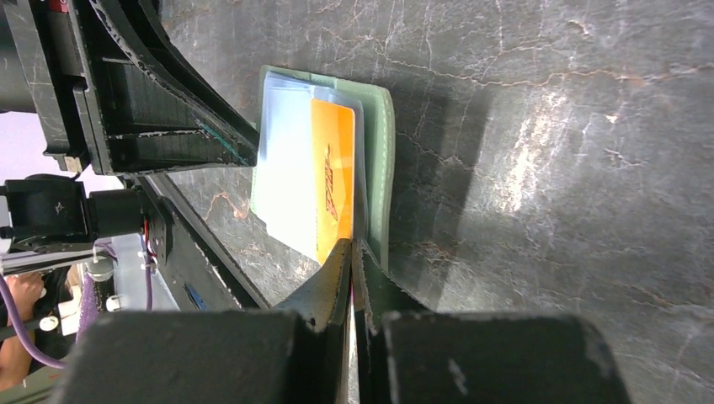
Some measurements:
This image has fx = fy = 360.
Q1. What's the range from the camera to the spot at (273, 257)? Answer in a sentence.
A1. The spot at (273, 257) has a depth from the camera of 27 centimetres.

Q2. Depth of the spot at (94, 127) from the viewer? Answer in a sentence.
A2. The spot at (94, 127) appears at a camera distance of 18 centimetres.

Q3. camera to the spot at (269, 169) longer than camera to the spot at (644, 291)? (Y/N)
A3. Y

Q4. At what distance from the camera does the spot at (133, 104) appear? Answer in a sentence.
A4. The spot at (133, 104) appears at a camera distance of 19 centimetres.

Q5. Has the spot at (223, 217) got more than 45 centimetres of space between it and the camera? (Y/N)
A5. N

